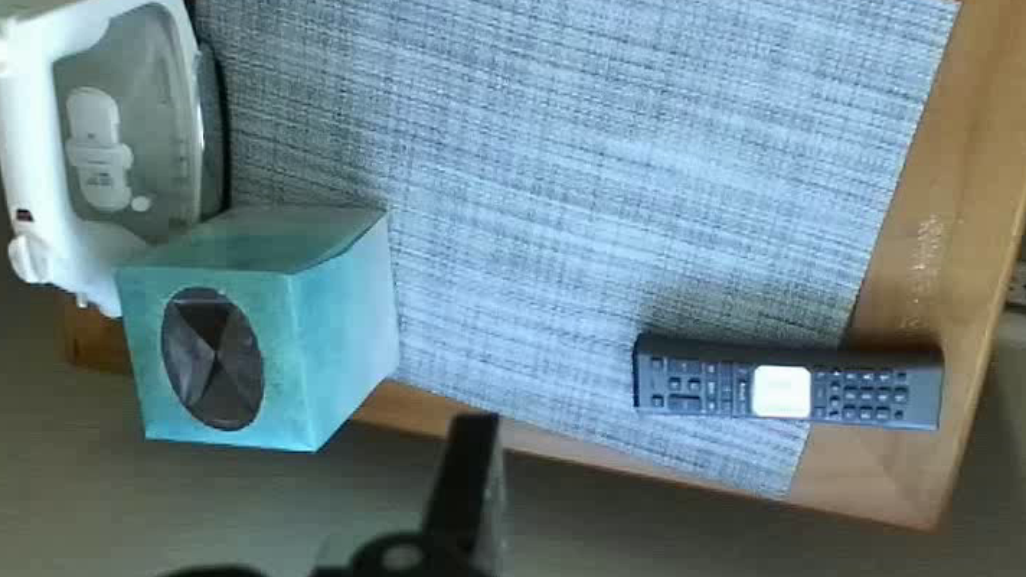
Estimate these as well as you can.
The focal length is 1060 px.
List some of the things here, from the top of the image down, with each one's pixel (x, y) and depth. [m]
teal tissue box: [267, 328]; 0.603 m
black remote control: [902, 390]; 0.630 m

